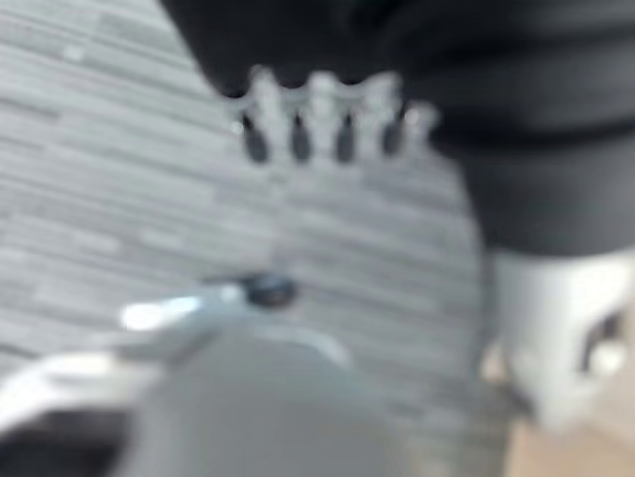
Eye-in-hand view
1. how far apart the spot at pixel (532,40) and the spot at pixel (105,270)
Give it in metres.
0.635 m
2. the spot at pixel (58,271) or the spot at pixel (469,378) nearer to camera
the spot at pixel (58,271)
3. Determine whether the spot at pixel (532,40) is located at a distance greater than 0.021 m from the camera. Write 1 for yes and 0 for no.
1
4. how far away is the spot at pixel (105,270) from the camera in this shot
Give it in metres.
0.533 m
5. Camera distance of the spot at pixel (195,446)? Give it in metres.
0.121 m
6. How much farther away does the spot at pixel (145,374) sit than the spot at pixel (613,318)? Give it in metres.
0.025 m
